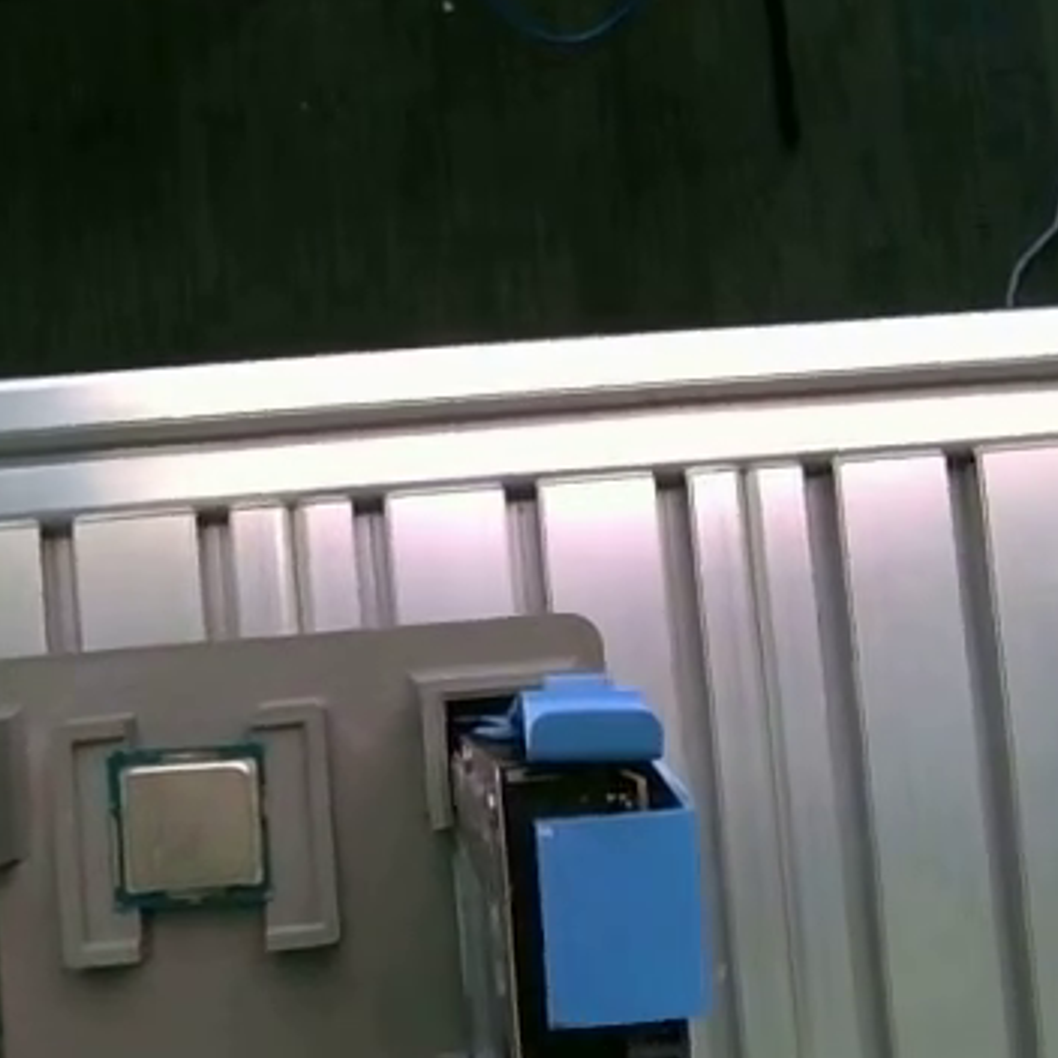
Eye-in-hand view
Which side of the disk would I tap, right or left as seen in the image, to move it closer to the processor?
right
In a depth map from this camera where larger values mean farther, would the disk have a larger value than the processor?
no
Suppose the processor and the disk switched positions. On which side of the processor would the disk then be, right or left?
left
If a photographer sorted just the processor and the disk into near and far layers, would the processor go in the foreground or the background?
the background
